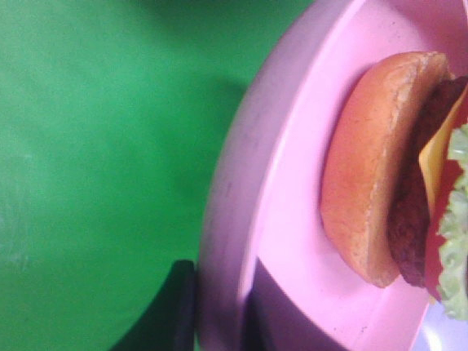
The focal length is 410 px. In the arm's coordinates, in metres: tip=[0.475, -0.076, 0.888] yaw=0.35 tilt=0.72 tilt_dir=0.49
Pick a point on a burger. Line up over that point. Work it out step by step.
Burger: pixel (378, 163)
Where the gripper would land: (44, 193)
Gap right in the image ≈ 0.062 m
Gap up in the image ≈ 0.032 m
Image right, in the arm's axes = (cos(yaw), sin(yaw)) = (cos(0.35), sin(0.35)) = (0.939, 0.343)
Image up, in the arm's axes = (-sin(yaw), cos(yaw)) = (-0.343, 0.939)
Move = gap right × image right + gap up × image up = 0.062 × (0.939, 0.343) + 0.032 × (-0.343, 0.939) = (0.047, 0.051) m
Target = tip + move = (0.475, -0.076) + (0.047, 0.051) = (0.522, -0.025) m
Length of the move = √(0.047² + 0.051²) = 0.069 m
Lined up before moving (within 0.02 m)? 0.069 ≥ 0.02, so no
